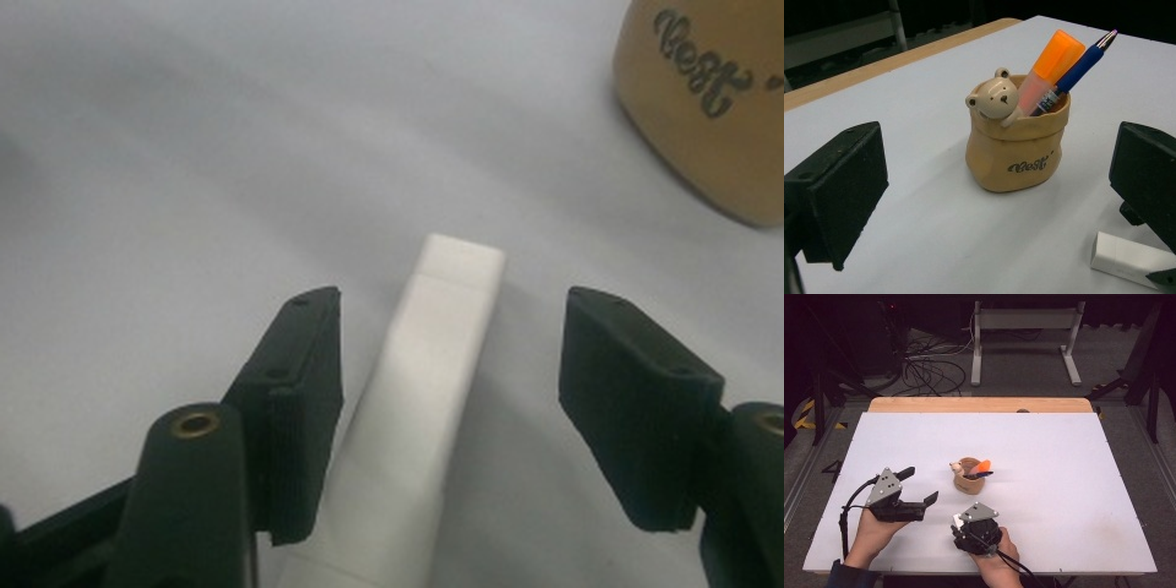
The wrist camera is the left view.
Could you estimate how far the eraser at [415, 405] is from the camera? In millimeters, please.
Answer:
The camera is 100 millimeters from the eraser at [415, 405].
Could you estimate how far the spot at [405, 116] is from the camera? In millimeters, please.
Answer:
The camera is 170 millimeters from the spot at [405, 116].
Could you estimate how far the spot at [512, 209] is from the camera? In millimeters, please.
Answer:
The camera is 149 millimeters from the spot at [512, 209].
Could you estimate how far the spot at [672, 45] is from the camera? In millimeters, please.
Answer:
The camera is 131 millimeters from the spot at [672, 45].
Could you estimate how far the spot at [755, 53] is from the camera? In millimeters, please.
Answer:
The camera is 113 millimeters from the spot at [755, 53].
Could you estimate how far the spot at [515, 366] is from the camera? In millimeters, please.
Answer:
The camera is 125 millimeters from the spot at [515, 366].
